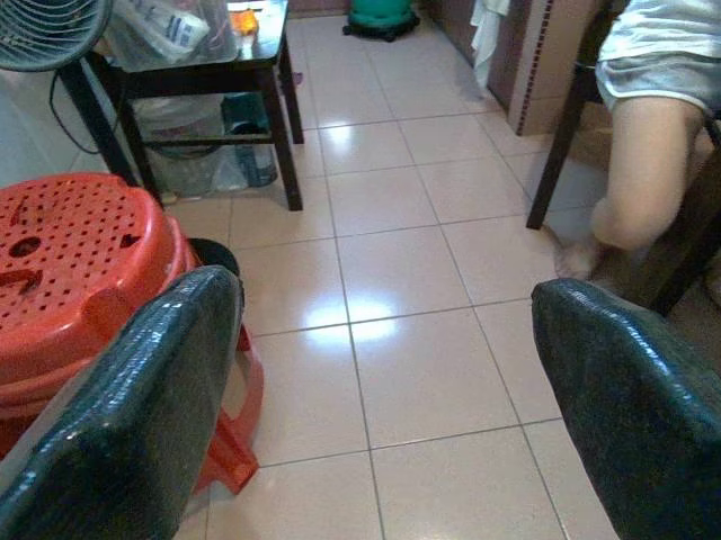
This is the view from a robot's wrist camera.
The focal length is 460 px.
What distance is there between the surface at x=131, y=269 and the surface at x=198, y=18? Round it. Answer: My estimate is 61 cm.
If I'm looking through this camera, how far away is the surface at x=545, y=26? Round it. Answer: 120 cm, roughly.
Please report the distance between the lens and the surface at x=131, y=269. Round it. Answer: 50 cm.
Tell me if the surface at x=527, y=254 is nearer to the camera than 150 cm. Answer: yes
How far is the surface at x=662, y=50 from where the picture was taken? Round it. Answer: Roughly 73 cm.
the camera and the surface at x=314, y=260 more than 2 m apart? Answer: no
